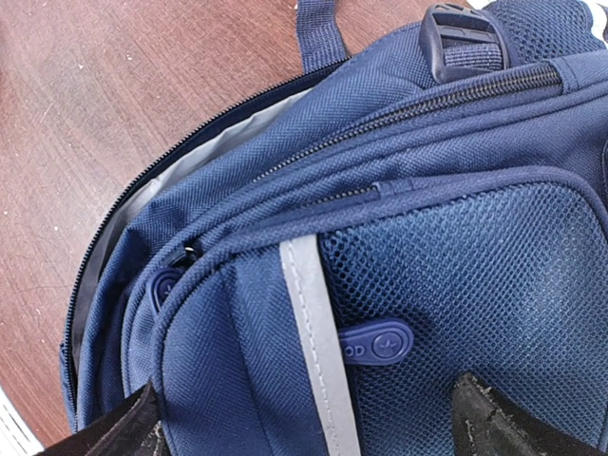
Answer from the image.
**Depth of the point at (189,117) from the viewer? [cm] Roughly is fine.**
17 centimetres

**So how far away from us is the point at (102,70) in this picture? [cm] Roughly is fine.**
17 centimetres

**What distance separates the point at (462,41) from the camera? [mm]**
90 millimetres

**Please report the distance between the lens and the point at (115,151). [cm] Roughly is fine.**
17 centimetres

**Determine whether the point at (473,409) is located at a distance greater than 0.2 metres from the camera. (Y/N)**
N

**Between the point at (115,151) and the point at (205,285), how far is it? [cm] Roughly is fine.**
14 centimetres

